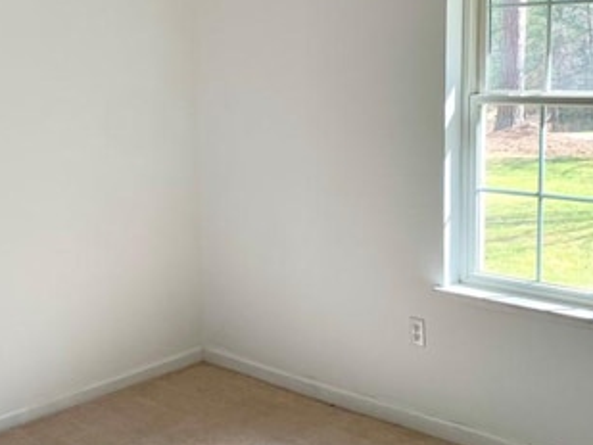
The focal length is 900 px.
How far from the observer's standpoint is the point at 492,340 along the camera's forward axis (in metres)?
3.41

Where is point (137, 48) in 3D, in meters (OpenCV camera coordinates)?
(-0.70, -0.77, 3.92)

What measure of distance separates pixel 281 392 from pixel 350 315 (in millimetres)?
520

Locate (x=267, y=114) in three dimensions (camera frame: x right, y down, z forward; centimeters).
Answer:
(-13, -48, 393)

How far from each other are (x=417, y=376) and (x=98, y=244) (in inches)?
57.6

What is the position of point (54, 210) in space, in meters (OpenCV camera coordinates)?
(-1.02, -0.05, 3.71)

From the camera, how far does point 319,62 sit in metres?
3.70

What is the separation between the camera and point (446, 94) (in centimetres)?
337

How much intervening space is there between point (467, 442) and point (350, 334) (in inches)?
25.4

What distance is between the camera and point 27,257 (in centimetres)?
364

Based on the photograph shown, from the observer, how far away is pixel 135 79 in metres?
3.93

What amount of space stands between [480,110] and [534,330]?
2.70ft

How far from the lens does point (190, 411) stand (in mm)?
3832

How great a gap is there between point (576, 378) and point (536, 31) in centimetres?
122

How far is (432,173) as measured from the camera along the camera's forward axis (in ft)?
11.3

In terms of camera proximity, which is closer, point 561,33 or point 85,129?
point 561,33

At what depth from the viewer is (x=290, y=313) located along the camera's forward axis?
4043 mm

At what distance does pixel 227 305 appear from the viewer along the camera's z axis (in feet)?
14.1

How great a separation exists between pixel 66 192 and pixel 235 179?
2.61 ft

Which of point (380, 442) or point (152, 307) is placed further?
point (152, 307)

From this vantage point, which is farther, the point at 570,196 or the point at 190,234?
the point at 190,234
